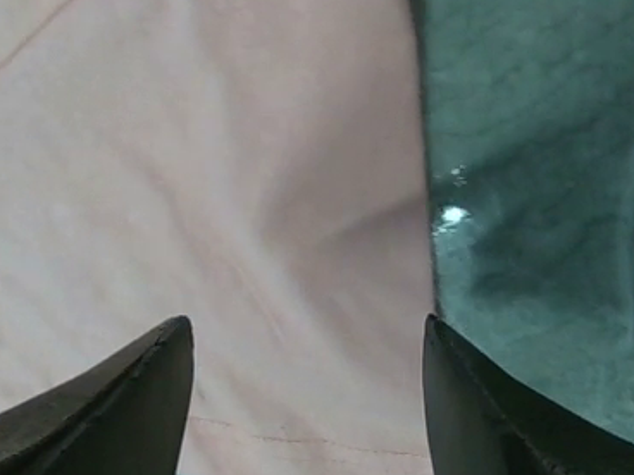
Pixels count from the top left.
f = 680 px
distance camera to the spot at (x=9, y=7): 17.9 centimetres
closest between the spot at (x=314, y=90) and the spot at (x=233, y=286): the spot at (x=314, y=90)
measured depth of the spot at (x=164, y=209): 18.7 centimetres
